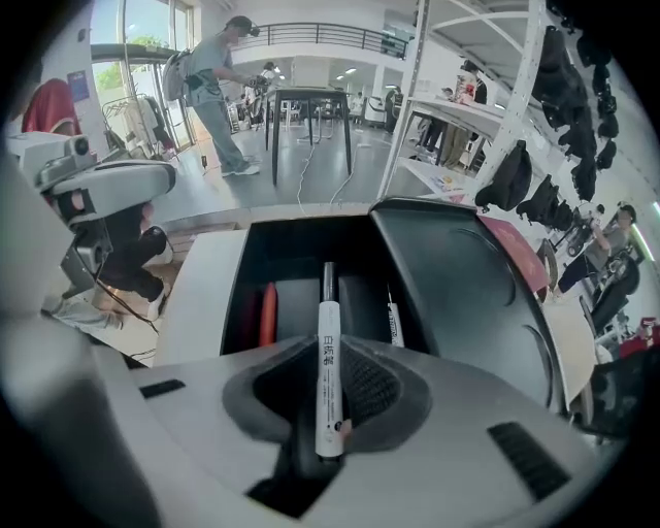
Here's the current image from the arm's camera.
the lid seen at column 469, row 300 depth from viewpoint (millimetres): 81
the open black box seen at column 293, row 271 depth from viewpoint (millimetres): 155
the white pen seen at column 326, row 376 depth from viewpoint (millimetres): 94
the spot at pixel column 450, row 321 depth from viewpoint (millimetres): 74
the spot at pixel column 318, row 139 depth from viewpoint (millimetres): 2130
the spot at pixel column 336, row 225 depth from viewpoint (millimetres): 137
